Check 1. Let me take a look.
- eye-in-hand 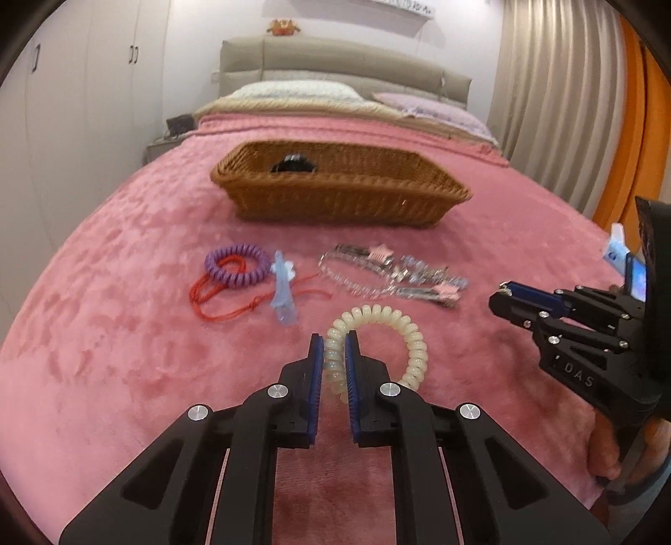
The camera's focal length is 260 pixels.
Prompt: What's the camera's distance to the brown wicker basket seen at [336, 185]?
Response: 0.225 m

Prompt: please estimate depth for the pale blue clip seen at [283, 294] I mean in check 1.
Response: 0.176 m

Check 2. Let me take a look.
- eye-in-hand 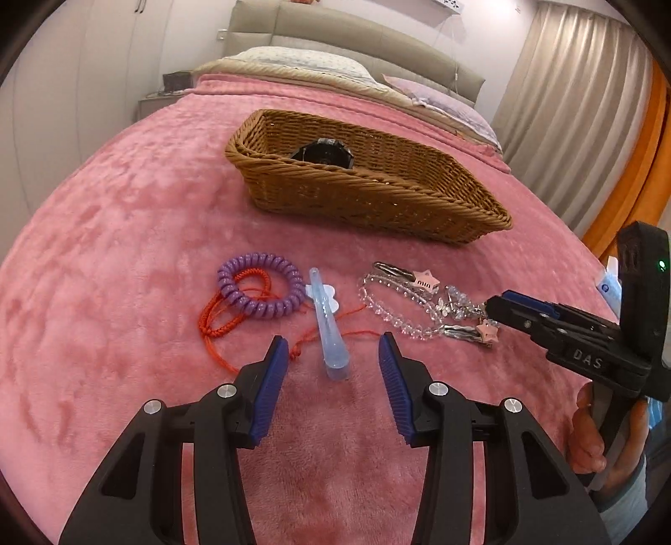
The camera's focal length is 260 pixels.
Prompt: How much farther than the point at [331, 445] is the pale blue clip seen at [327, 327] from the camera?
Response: 0.039 m

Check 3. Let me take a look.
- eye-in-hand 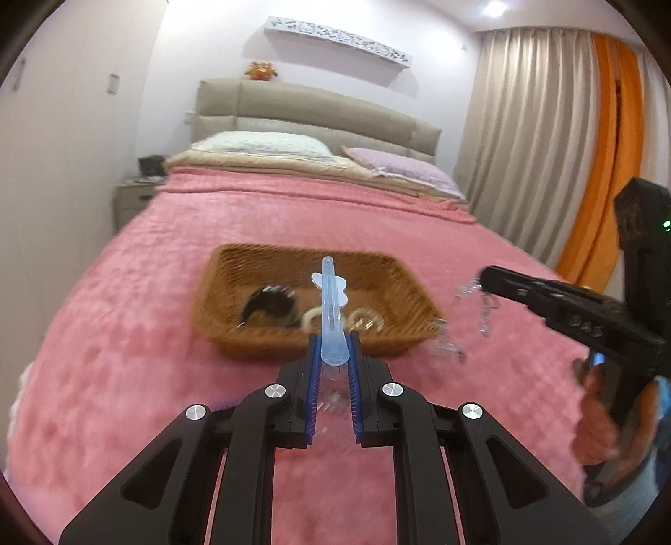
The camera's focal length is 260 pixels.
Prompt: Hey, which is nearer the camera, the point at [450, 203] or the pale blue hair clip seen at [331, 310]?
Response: The pale blue hair clip seen at [331, 310]

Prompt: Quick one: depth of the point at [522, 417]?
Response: 0.234 m

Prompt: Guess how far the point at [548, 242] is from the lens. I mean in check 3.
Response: 1.384 m

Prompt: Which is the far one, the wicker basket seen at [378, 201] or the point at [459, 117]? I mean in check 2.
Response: The point at [459, 117]

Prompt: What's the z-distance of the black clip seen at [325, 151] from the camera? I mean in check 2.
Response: 0.224 m

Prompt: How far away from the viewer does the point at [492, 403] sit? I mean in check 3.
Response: 0.255 m

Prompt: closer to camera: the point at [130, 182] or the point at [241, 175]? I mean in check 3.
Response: The point at [241, 175]

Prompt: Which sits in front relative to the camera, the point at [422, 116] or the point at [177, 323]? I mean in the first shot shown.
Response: The point at [177, 323]

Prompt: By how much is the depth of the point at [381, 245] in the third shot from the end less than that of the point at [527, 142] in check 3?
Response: 1.180 m

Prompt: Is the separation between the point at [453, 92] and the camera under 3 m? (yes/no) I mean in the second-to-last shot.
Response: Yes

